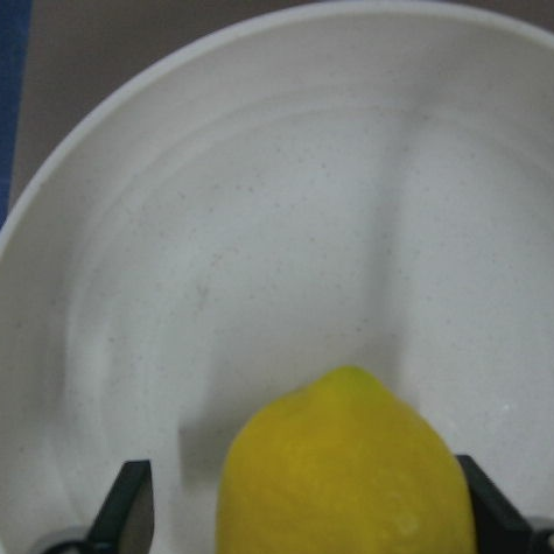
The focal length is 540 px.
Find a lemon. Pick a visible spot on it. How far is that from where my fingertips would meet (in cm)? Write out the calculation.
Where the fingertips would meet: pixel (294, 475), depth ≈ 16.0 cm
Lemon: pixel (345, 468), depth ≈ 11.1 cm
Forward = object depth - fingertip depth = 11.1 - 16.0 = -4.9 cm
Right of the fingertips ≈ 0.7 cm
Down from the fingertips ≈ -1.9 cm
Straight-line distance = √(forward² + right² + down²) = √((-4.9)² + 0.7² + (-1.9)²) = 5.3 cm
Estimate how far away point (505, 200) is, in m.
0.144
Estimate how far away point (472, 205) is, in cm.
14.5
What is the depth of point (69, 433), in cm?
15.2
